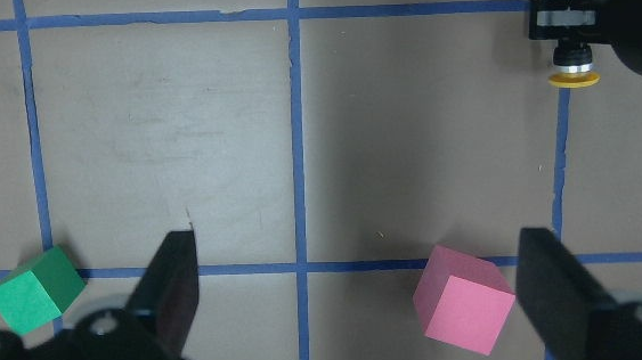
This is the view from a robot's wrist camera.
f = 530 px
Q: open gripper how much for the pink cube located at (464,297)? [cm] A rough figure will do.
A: 8 centimetres
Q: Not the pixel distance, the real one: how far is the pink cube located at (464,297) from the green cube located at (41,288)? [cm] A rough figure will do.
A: 35 centimetres
